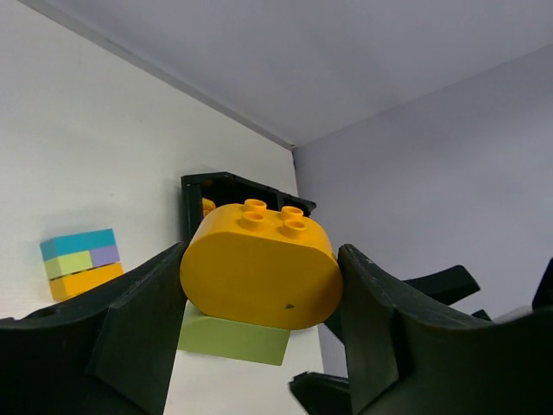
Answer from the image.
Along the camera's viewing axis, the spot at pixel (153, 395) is 0.105 meters out.
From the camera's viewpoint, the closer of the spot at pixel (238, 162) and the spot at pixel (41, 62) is the spot at pixel (41, 62).
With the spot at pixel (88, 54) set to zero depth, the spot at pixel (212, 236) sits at -0.325 meters.
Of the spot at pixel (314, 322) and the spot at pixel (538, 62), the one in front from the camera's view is the spot at pixel (314, 322).
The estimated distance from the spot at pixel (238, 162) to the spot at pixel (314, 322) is 0.557 meters.
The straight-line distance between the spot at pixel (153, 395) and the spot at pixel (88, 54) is 0.480 meters.
